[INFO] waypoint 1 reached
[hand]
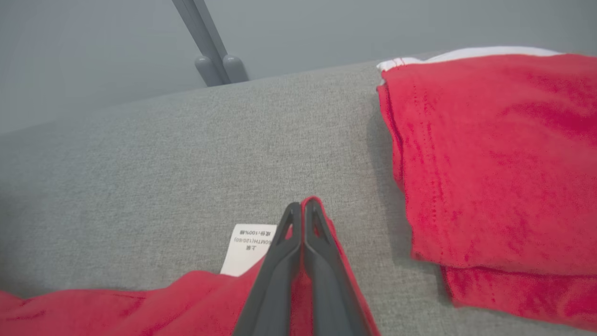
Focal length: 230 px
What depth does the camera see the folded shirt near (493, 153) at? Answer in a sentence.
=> The folded shirt near (493, 153) lies at roughly 10.4 centimetres from the camera.
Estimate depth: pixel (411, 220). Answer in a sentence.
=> From the look of it, pixel (411, 220) is 9.8 centimetres from the camera.
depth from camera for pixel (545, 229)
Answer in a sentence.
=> Pixel (545, 229) has a depth from the camera of 8.6 centimetres.
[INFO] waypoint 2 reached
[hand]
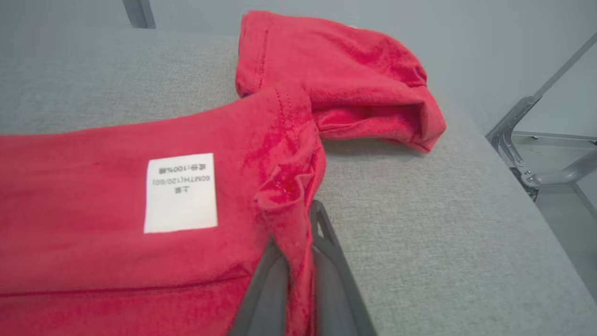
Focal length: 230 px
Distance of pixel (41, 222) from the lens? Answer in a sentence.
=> Measured from the camera, pixel (41, 222) is 9.5 centimetres away.
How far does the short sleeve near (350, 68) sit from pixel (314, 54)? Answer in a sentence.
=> The real-world distance between pixel (314, 54) and the short sleeve near (350, 68) is approximately 2.8 centimetres.
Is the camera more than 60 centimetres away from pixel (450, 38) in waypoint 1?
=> nope
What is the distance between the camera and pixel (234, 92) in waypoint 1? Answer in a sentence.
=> The depth at pixel (234, 92) in waypoint 1 is 22.9 centimetres.
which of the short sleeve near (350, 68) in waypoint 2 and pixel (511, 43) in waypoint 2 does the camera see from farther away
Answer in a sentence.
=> Between the short sleeve near (350, 68) in waypoint 2 and pixel (511, 43) in waypoint 2, the one lying at greater depth is pixel (511, 43) in waypoint 2.
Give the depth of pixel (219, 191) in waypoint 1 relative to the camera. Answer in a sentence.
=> Seen from the camera, pixel (219, 191) in waypoint 1 lies at a depth of 16.0 centimetres.
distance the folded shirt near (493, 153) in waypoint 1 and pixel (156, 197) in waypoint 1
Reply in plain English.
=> Straight-line distance, the folded shirt near (493, 153) in waypoint 1 to pixel (156, 197) in waypoint 1: 20.0 centimetres.
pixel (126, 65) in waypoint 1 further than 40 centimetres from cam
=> yep
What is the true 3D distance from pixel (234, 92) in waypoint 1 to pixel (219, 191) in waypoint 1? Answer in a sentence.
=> The distance from pixel (234, 92) in waypoint 1 to pixel (219, 191) in waypoint 1 is 11.2 centimetres.
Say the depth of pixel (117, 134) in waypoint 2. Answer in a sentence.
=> The camera sees pixel (117, 134) in waypoint 2 at a depth of 12.5 centimetres.
